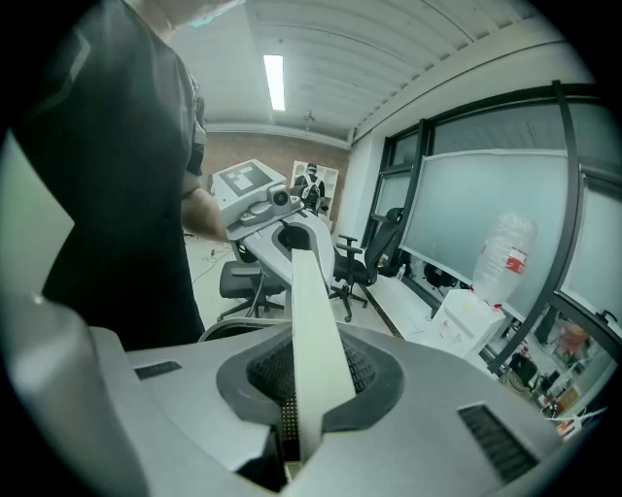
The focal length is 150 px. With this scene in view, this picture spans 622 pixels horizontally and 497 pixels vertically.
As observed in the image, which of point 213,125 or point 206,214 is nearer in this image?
point 206,214

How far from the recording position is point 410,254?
1741mm

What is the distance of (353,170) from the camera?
290.1 cm

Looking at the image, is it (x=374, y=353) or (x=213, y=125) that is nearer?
(x=374, y=353)

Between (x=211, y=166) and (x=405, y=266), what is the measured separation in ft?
13.968

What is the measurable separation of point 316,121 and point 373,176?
1634 millimetres

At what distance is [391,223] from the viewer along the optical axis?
1.314 m

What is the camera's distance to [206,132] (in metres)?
2.397

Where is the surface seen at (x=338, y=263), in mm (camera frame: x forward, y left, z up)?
(1458, -260, -159)

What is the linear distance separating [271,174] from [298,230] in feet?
0.267

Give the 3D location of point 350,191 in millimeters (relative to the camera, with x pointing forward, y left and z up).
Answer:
(2949, -794, 1194)

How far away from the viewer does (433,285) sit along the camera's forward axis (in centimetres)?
143.5

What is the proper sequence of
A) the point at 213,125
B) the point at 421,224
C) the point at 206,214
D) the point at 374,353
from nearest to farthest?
the point at 374,353 → the point at 206,214 → the point at 421,224 → the point at 213,125

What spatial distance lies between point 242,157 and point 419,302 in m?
4.014

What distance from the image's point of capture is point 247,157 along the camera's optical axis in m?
2.808

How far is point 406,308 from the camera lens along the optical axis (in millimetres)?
1218

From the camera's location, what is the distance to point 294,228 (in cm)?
17.9

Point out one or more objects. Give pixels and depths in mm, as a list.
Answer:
- handle [312,319]: 85 mm
